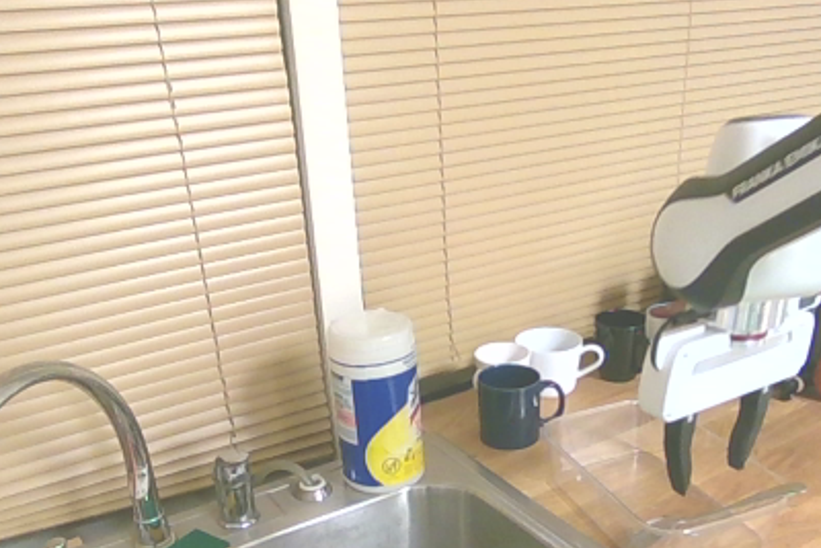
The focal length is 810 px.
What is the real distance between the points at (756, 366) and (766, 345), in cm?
2.2
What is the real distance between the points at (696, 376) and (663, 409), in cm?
4.3
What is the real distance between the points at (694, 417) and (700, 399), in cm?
2.5
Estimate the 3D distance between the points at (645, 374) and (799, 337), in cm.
17.6
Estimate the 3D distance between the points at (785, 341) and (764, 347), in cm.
2.9
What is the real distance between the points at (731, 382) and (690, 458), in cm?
8.1
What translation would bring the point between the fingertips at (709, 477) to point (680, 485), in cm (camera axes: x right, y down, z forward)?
-3.9, 0.4, -3.0
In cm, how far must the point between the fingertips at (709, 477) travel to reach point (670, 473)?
5.3
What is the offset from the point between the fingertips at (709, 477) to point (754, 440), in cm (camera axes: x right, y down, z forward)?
4.4, -3.7, -0.3
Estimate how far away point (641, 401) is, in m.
0.734
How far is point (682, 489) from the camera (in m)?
0.786
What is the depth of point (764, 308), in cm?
69.7
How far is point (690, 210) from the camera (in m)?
0.584
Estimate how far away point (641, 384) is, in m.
0.731
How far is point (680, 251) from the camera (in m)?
0.591
